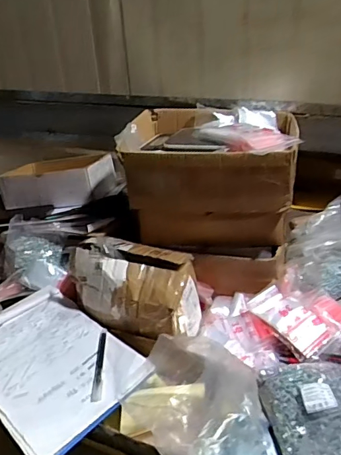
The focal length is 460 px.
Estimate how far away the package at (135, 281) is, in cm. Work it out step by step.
Edges: (70, 274), (199, 300)
Real span ≈ 24.4 cm
Span in the image = √((199 − 70)² + (300 − 274)²) = 132 px
Distance from the camera = focal length × real span / span in the image = 460 × 24.4 / 132 = 85.0 cm
